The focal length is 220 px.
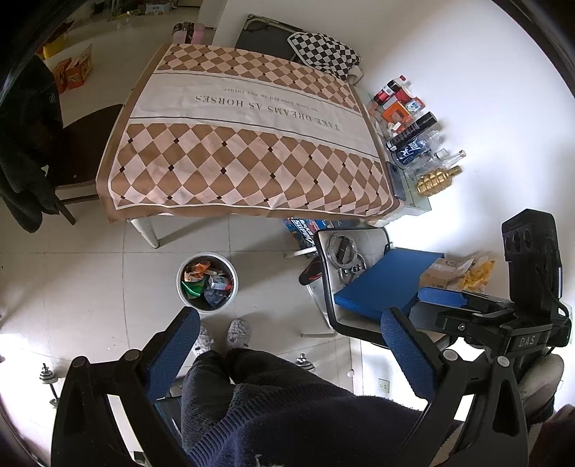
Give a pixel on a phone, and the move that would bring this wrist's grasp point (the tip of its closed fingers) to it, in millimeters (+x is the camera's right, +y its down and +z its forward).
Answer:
(395,180), offset (402, -278, 603)

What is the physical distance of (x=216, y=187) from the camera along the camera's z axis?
0.453 m

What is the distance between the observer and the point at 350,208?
2.184 feet

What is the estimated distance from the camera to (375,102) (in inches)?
35.33

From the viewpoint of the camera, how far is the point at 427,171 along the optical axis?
29.02 inches

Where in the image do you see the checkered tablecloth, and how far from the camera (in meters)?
(248, 137), 0.508 meters

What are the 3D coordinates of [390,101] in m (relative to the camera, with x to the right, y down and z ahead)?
(0.515, -0.727, 0.852)

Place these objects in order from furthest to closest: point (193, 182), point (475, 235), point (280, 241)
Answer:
point (280, 241), point (475, 235), point (193, 182)

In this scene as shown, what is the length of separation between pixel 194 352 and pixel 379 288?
0.866 m

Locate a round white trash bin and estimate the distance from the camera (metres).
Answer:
(207,282), 0.851 metres

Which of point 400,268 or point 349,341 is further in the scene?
point 349,341

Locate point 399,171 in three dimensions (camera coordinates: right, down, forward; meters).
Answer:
(0.437, -0.291, 0.763)

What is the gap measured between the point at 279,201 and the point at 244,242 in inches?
27.08

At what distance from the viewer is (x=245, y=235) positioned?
1.217 meters

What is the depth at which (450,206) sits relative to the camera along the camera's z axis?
2.414 ft

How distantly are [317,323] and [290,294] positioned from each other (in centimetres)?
25.0

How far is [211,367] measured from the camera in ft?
2.208

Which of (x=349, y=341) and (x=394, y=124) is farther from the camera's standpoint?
(x=349, y=341)

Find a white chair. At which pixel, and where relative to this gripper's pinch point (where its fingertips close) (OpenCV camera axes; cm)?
[372, 244], offset (40.2, -3.7, 87.2)

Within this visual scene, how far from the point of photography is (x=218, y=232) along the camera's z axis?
3.782ft

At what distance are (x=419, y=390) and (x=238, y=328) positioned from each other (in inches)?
41.30
